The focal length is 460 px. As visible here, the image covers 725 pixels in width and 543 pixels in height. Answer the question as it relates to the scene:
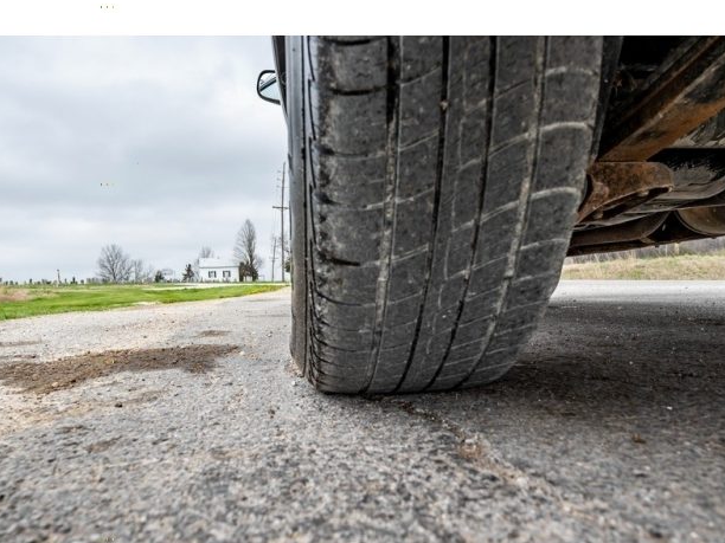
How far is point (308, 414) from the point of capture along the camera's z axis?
39.8 inches

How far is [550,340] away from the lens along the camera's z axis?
2.07 meters

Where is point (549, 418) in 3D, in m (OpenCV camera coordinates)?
(0.38, 0.30, 0.94)

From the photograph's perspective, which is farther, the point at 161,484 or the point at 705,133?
the point at 705,133

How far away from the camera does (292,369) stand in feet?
5.13

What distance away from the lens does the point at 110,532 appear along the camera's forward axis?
53 centimetres

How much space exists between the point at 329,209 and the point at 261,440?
18.1 inches

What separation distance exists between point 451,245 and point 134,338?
8.77 feet

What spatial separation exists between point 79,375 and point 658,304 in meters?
4.09

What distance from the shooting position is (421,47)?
661mm

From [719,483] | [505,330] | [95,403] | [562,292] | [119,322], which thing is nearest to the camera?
[719,483]

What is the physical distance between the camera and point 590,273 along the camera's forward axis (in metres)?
13.5

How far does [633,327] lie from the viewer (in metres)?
2.43

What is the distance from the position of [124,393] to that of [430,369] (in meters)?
0.90

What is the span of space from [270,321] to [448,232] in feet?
10.3

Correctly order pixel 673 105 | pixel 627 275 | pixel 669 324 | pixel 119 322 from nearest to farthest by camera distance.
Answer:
pixel 673 105, pixel 669 324, pixel 119 322, pixel 627 275

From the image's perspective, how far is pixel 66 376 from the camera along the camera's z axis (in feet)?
5.22

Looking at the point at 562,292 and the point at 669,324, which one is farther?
the point at 562,292

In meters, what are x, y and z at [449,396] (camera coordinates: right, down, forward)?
(0.21, 0.31, 1.11)

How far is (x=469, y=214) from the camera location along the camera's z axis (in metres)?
0.77

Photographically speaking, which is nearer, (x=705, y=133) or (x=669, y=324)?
(x=705, y=133)

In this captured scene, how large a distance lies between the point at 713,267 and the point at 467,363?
1376cm

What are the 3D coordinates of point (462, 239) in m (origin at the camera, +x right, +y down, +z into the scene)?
(0.17, -0.05, 0.79)
